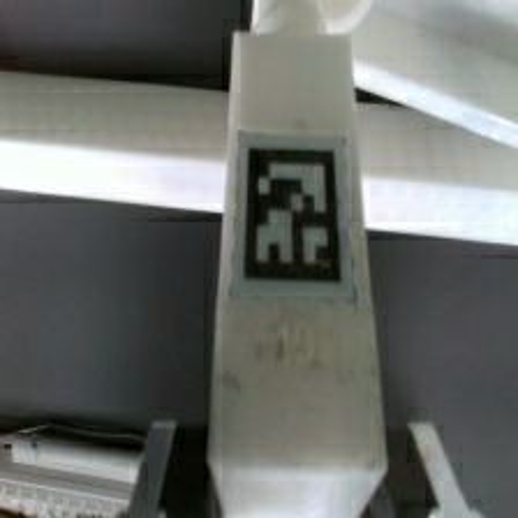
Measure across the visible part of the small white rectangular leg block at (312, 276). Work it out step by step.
Actual span ≈ 3.1 cm
Endpoints: (220, 276), (366, 276)
Span in pixels = 366 - 220 = 146 px
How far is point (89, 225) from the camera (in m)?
0.249
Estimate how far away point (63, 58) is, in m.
0.186
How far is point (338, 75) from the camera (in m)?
0.093
